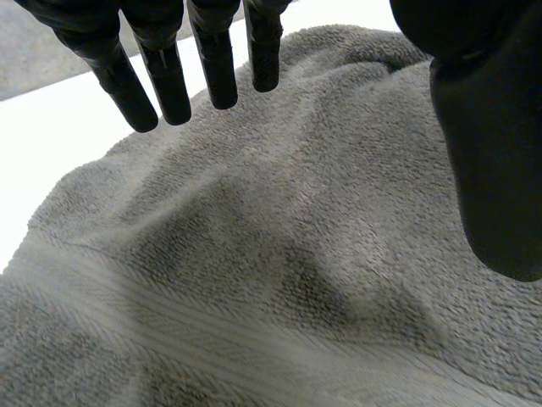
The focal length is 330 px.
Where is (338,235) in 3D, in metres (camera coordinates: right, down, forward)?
(0.034, 0.015, 0.172)

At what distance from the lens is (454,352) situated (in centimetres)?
12.9

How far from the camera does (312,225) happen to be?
0.177m

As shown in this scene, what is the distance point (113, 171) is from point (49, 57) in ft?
1.838

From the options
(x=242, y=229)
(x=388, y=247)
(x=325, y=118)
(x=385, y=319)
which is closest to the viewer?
(x=385, y=319)

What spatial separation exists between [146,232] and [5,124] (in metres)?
0.451

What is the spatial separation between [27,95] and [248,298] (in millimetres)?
637

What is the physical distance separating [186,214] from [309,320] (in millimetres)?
97

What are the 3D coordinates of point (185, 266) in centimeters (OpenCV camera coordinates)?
(-4.6, 3.2, 17.7)

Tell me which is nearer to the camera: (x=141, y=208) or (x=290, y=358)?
(x=290, y=358)

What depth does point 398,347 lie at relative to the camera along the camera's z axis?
0.442 ft

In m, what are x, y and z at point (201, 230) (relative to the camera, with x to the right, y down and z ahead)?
(-0.040, 0.014, 0.193)

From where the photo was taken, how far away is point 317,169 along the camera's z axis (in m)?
0.204

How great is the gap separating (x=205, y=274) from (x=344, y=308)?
0.236 ft

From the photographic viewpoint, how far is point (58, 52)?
2.123ft

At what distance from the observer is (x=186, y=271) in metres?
0.175

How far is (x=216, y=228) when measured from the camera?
0.193 m

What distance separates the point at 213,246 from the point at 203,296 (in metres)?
0.031

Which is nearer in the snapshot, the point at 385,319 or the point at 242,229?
the point at 385,319

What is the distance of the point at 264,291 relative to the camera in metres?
0.161

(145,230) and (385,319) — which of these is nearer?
(385,319)

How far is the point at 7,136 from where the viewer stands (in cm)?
45.2

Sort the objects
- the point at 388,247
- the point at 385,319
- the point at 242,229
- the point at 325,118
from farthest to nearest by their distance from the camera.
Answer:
the point at 325,118, the point at 242,229, the point at 388,247, the point at 385,319
